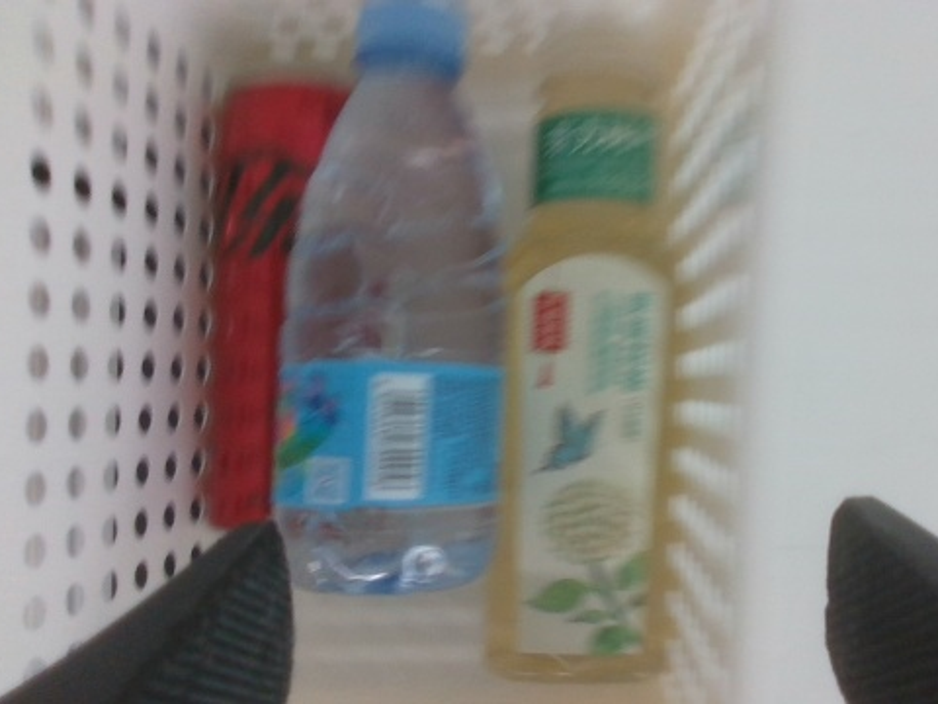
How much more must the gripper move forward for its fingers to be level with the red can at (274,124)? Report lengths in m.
0.19 m ahead.
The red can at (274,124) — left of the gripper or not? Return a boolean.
True
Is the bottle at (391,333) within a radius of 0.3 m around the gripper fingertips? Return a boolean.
True
